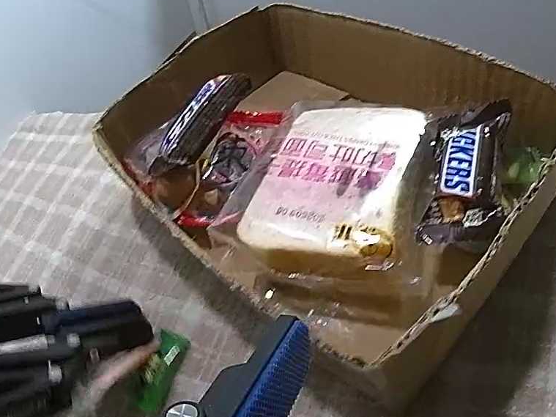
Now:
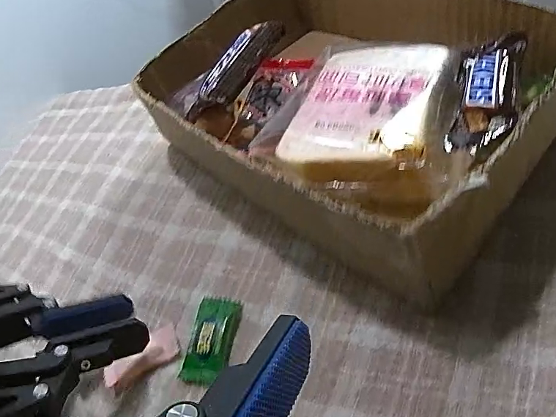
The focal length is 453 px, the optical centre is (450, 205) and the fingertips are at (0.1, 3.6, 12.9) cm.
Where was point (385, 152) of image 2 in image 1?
[351, 248]
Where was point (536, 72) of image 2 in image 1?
[520, 143]
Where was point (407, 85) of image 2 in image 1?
[378, 162]
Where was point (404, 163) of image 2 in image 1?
[371, 264]
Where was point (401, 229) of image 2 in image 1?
[365, 364]
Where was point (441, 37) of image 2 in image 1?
[418, 100]
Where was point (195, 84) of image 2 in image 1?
[158, 134]
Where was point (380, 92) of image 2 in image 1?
[349, 170]
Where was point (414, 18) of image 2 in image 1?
[390, 73]
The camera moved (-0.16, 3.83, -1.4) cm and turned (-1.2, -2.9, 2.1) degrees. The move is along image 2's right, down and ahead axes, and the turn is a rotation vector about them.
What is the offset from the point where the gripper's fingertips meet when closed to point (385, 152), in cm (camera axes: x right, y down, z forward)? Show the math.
Match in image 1: (351, 248)
Lens distortion: small
Corrected for the turn = (351, 248) rotated by (1.2, 2.9, -2.1) degrees = (376, 241)
Parallax in y = 241 - 152 = 89 px
Pixels from centre = 241 - 205 = 36 px
Depth = (focal length * move down - pixels from centre * move ahead) / parallax = (453 * 3.83 - 36 * (-1.4)) / 89 = (1734.99 - (-50.4)) / 89 = 1785.39 / 89 = 20.1 cm
Right of the camera = (x - centre x) * depth / focal length = (385 - 450) * 20.1 / 453 = -2.9 cm
Down from the camera = (y - centre y) * depth / focal length = (152 - 205) * 20.1 / 453 = -2.4 cm
Offset = (right, down, depth) - fingertips = (-2.9, -2.4, 20.1) - (0.1, 3.6, 12.9) = (-3.0, -6.0, 7.2) cm
Between the fingers? no
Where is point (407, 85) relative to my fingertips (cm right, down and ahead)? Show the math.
Match in image 1: (378, 162)
Lens distortion: small
Corrected for the turn = (378, 162) rotated by (1.2, 2.9, -2.1) degrees = (400, 155)
Parallax in y = 155 - 85 = 70 px
Pixels from centre = 155 - 205 = -50 px
Depth = (focal length * move down - pixels from centre * move ahead) / parallax = (453 * 3.83 - (-50) * (-1.4)) / 70 = (1734.99 - 70) / 70 = 1664.99 / 70 = 23.8 cm
Right of the camera: about -2.3 cm
Down from the camera: about -6.5 cm
Offset = (right, down, depth) - fingertips = (-2.3, -6.5, 23.8) - (0.1, 3.6, 12.9) = (-2.4, -10.1, 10.9) cm
Between the fingers? no
